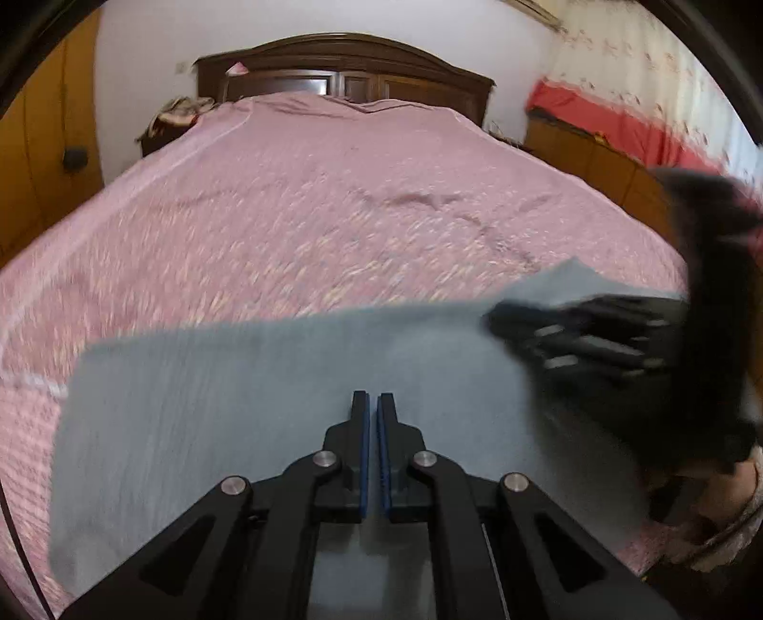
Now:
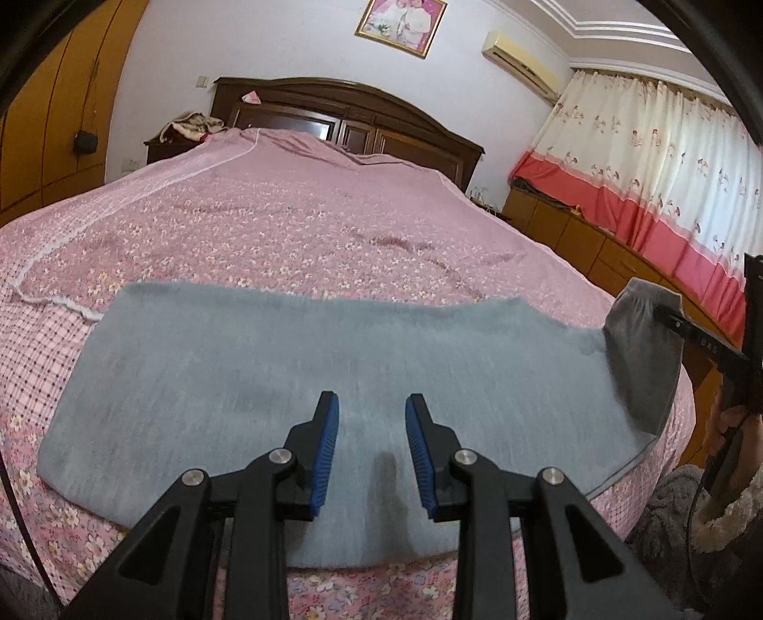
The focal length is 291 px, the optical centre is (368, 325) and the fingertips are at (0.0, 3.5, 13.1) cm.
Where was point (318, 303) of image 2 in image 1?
[314, 320]
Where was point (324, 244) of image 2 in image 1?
[325, 218]
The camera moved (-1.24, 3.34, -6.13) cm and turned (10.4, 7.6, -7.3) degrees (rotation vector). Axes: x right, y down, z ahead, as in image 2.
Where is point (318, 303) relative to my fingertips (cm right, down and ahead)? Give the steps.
Same point in image 1: (314, 320)
Lens distortion: small
With the camera's turn undone = (314, 320) rotated by (-10.4, -7.6, 7.3) degrees = (270, 364)
Parallax in y = 364 - 303 = 61 px
Pixels from centre = 364 - 325 = 39 px
Depth = (focal length × move down - pixels from centre × move ahead) / parallax = (291 × 3.34 - 39 × (-6.13)) / 61 = (971.94 - (-239.07)) / 61 = 1211.01 / 61 = 19.9 cm
Right of the camera = (x - centre x) × depth / focal length = (318 - 368) × 19.9 / 291 = -3.4 cm
Down from the camera = (y - centre y) × depth / focal length = (303 - 325) × 19.9 / 291 = -1.5 cm
Offset = (right, down, depth) - fingertips = (-3.4, -1.5, 19.9) - (0.0, 3.5, 13.1) = (-3.4, -5.0, 6.8) cm
Would the fingertips close on that exact spot? no
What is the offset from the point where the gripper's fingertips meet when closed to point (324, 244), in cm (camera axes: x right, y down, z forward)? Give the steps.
Same point in image 1: (325, 218)
Lens distortion: small
With the camera's turn undone = (325, 218) rotated by (-10.4, -7.6, 7.3) degrees = (298, 266)
Parallax in x = 298 - 324 = -26 px
Pixels from centre = 298 - 368 = -70 px
Depth = (focal length × move right - pixels from centre × move ahead) / parallax = (291 × (-1.24) - (-70) × (-6.13)) / (-26) = (-360.84 - 429.1) / (-26) = -789.94 / (-26) = 30.4 cm
Right of the camera ≈ -4.7 cm
Down from the camera ≈ -8.7 cm
Offset = (right, down, depth) - fingertips = (-4.7, -8.7, 30.4) - (0.0, 3.5, 13.1) = (-4.7, -12.2, 17.3) cm
Would the fingertips close on that exact spot? no
